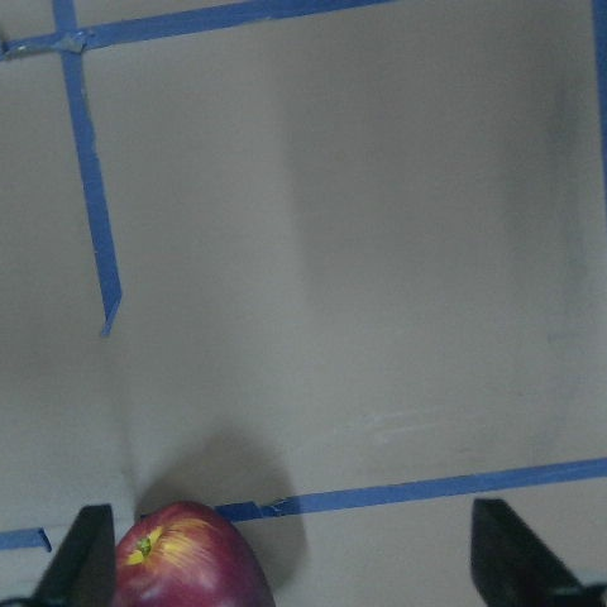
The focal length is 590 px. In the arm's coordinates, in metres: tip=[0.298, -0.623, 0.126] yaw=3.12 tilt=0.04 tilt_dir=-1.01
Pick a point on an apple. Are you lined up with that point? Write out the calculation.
Apple: pixel (182, 557)
Going straight down, the gripper lands at: (278, 407)
Error right in the picture ≈ -0.045 m
Error up in the picture ≈ -0.058 m
Picture right, in the arm's axes = (cos(yaw), sin(yaw)) = (cos(3.12), sin(3.12)) = (-1.000, 0.022)
Picture up, in the arm's axes = (-sin(yaw), cos(yaw)) = (-0.022, -1.000)
Move = error right · picture right + error up · picture up = -0.045 · (-1.000, 0.022) + (-0.058) · (-0.022, -1.000) = (0.046, 0.057) m
Target = tip + move = (0.298, -0.623) + (0.046, 0.057) = (0.344, -0.566) m
Length of the move = √(0.046² + 0.057²) = 0.073 m
Lined up (within 0.02 m)? 0.073 ≥ 0.02, so no
